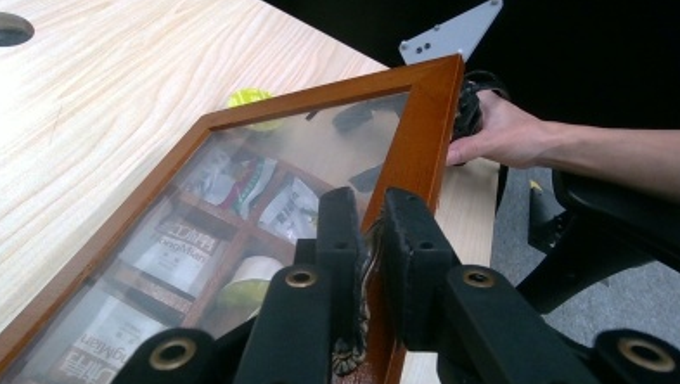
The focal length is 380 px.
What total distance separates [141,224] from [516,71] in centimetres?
61.8

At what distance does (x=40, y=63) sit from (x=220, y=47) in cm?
17.1

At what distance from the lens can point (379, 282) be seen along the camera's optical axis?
0.104 meters

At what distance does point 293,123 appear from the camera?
25.0 cm

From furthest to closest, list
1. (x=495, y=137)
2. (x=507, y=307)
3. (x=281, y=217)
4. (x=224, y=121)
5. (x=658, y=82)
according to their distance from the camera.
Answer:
(x=658, y=82) > (x=495, y=137) > (x=224, y=121) > (x=281, y=217) > (x=507, y=307)

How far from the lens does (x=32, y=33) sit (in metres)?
0.349

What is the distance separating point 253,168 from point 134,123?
0.539ft

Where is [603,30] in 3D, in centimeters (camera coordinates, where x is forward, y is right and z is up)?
(54.0, 37.4, 23.0)

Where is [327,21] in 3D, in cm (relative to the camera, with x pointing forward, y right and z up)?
(65.0, -2.1, 29.5)

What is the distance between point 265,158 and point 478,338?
198 mm

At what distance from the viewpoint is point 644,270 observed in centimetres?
157.4

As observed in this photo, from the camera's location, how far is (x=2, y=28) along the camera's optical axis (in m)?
0.347

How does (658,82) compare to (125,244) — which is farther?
(658,82)

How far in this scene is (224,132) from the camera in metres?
0.287

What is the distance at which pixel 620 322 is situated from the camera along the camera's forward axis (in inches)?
53.34

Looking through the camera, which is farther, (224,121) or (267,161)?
(224,121)

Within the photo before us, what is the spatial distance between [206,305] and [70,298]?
8.7cm

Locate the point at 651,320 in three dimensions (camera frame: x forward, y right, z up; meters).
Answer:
(1.419, 1.169, -0.484)

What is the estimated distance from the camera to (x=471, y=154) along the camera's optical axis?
35.2 centimetres

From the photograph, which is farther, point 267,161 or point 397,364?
point 267,161

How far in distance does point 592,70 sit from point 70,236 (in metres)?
0.695

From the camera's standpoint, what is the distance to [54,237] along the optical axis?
256 mm

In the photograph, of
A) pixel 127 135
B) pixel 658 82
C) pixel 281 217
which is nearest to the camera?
pixel 281 217
